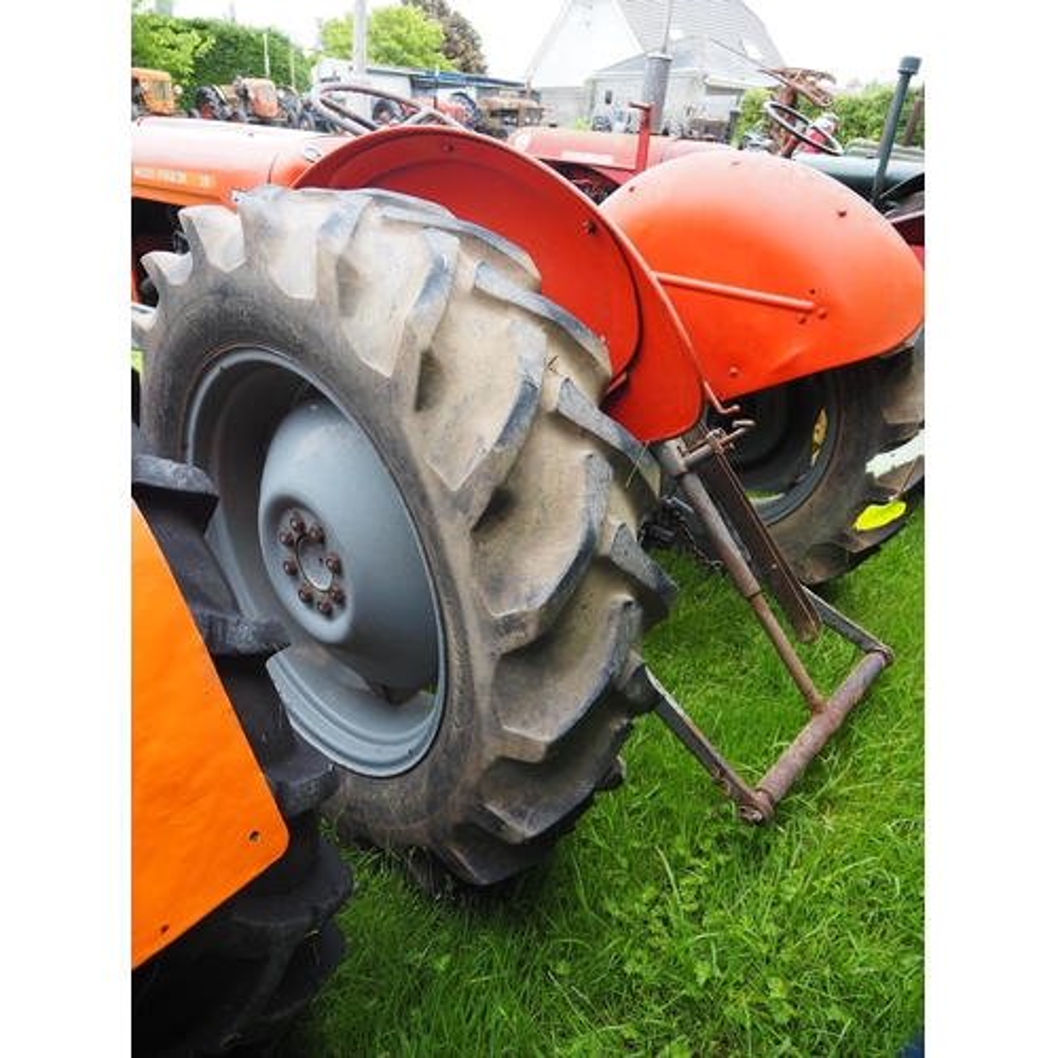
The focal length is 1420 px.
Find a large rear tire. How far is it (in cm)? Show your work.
Location: (417, 513)
Opposite edges: (278, 189), (551, 843)
Apparent size = √((551 - 278)² + (843 - 189)²) = 709 px
Actual size ≈ 112.0 cm
Distance from the camera = focal length × actual size / apparent size = 1420 × 112.0 / 709 = 224.3 cm
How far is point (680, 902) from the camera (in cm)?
253.6
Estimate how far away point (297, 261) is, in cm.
228.3
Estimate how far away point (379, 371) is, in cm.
215.1
